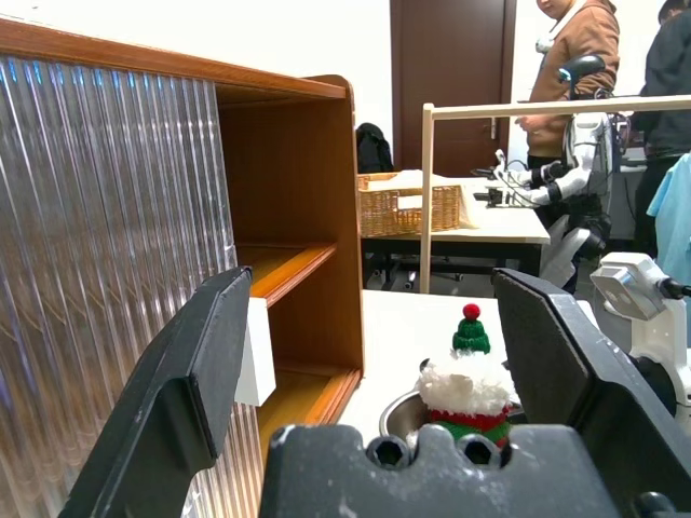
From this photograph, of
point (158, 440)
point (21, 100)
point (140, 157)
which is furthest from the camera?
point (140, 157)

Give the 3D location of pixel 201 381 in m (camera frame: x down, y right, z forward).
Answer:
(0.021, -0.025, 0.073)

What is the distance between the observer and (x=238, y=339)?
0.323 ft

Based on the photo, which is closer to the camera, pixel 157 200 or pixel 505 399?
pixel 157 200

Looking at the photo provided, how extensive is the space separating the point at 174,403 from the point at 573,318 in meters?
0.07

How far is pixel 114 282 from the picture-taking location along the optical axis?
0.607 feet

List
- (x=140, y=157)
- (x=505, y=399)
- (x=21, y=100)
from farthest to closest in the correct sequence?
(x=505, y=399) → (x=140, y=157) → (x=21, y=100)

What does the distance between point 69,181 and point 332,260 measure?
32.1 cm

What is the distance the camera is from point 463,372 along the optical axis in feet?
1.13

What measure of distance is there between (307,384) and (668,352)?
1.159 ft

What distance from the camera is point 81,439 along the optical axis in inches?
6.77

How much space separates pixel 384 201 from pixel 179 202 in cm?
102.5

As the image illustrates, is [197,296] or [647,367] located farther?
[647,367]

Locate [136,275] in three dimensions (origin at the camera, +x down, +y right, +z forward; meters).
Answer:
(0.007, -0.096, 0.196)

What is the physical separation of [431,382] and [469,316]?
7.1cm

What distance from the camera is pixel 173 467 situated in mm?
72

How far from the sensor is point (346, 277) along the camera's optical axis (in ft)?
1.54

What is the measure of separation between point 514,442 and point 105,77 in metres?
0.20

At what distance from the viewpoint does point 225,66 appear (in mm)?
247

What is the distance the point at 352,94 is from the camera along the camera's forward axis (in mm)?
421

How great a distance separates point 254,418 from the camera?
0.28 m

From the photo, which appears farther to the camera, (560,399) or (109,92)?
(109,92)

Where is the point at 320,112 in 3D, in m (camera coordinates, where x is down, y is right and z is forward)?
(-0.148, -0.025, 0.427)
